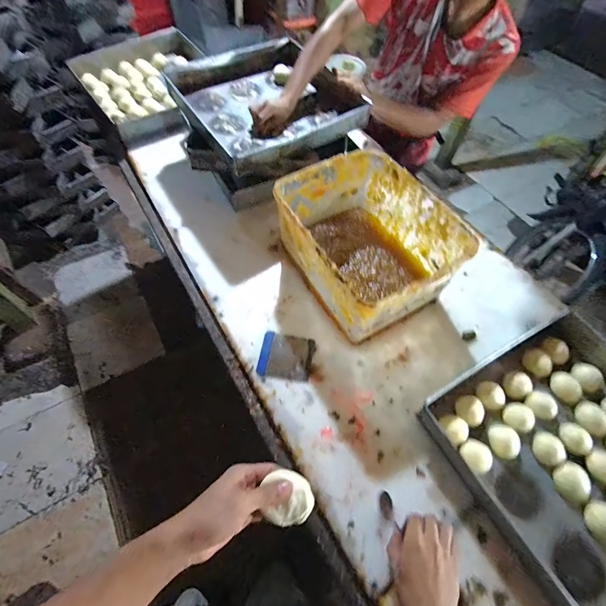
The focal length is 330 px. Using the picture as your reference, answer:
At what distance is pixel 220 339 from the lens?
0.732 meters

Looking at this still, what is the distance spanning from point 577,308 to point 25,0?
2.838 meters

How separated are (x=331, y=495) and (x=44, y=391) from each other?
157.2 cm

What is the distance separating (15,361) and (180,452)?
3.096 ft

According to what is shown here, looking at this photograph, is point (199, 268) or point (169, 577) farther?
point (199, 268)

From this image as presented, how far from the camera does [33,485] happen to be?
135.0cm

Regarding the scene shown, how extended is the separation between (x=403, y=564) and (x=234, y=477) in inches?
10.97

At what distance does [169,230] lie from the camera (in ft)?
2.883

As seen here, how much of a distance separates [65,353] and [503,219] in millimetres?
2698

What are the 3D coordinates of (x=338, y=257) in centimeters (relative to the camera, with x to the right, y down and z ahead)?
(8.7, -11.0, 80.8)

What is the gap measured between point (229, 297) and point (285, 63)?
29.78 inches

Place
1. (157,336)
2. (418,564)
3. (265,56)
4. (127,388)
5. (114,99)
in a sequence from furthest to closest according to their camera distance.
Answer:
1. (157,336)
2. (127,388)
3. (114,99)
4. (265,56)
5. (418,564)

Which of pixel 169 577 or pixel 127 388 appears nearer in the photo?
pixel 169 577

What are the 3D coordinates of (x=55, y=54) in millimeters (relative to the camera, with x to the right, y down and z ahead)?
(-1259, -1265, 1694)

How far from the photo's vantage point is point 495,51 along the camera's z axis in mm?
869

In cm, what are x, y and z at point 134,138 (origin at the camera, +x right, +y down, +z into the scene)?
(-53.2, -52.0, 105.1)

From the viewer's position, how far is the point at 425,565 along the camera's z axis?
0.451 m

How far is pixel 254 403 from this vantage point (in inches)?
26.28

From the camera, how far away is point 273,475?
421 mm

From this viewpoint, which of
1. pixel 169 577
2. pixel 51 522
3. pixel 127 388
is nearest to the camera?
pixel 169 577

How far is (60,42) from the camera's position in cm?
167.0

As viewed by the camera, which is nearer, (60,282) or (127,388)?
(127,388)

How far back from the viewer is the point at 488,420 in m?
0.654
